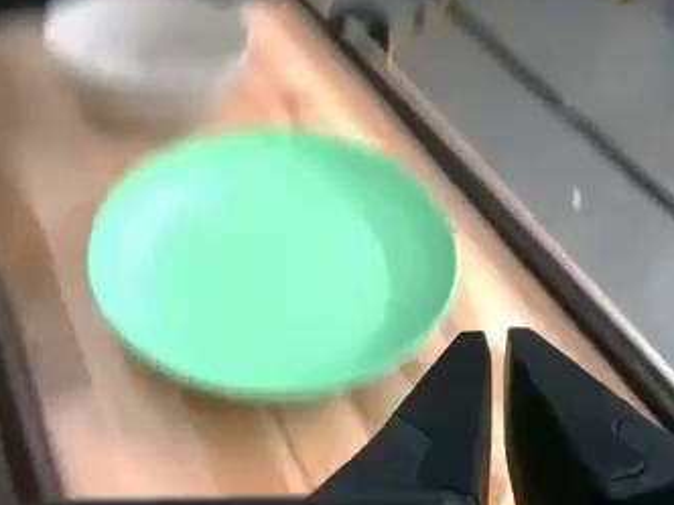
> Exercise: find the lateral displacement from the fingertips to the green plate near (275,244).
Left: 5.0 in
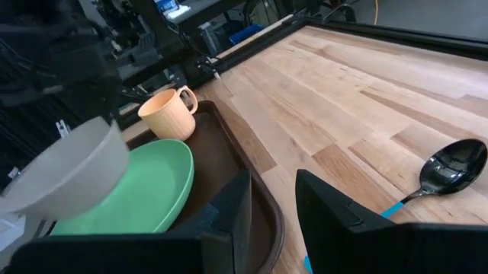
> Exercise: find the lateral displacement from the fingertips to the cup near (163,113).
Left: 6.6 in
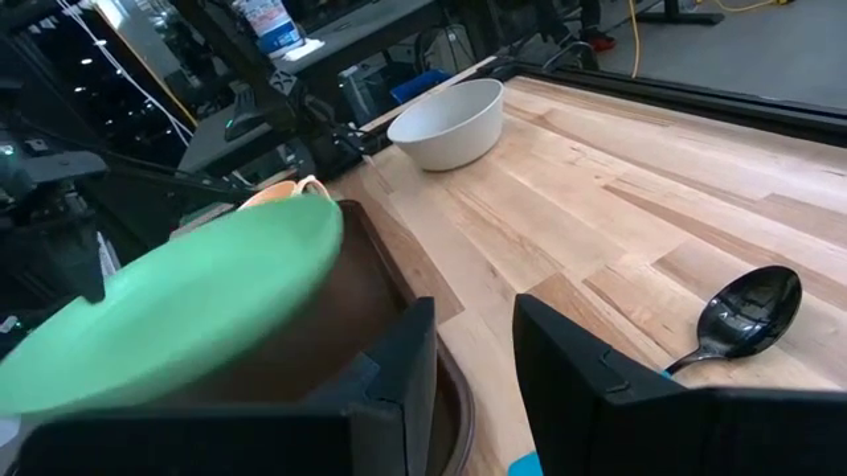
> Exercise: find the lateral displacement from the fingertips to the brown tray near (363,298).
Left: 3.1 in
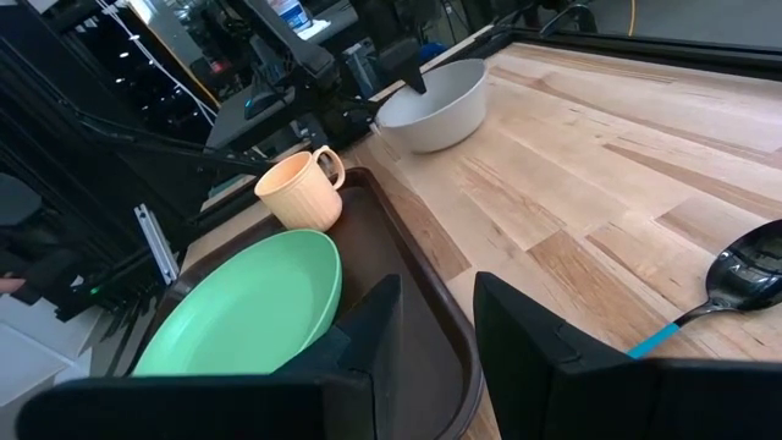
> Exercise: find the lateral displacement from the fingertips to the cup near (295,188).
Left: 5.3 in
